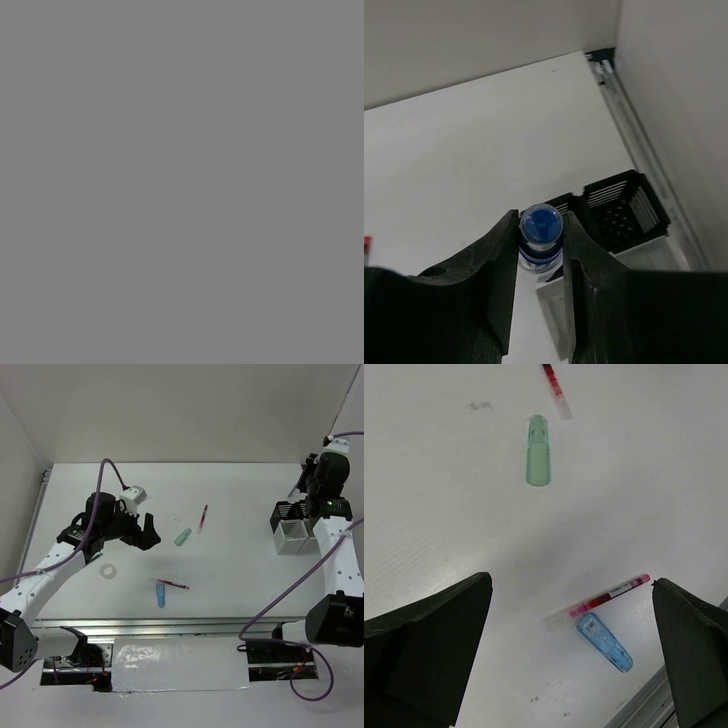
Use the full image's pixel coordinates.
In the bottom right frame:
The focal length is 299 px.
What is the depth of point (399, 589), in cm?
29.9
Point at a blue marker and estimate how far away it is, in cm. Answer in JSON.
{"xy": [605, 643], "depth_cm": 34.2}
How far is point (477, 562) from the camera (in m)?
0.322
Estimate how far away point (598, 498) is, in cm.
37.1
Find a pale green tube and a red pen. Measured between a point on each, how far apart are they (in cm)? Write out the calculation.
Pale green tube: at (537, 451), depth ≈ 34.5 cm
Red pen: at (609, 593), depth ≈ 35.6 cm
Offset across the image ≈ 18.7 cm
Depth offset = 35.6 - 34.5 = 1.1 cm
Straight-line distance = √(offset across the image² + depth offset²) = √(18.7² + 1.1²) = 18.7 cm
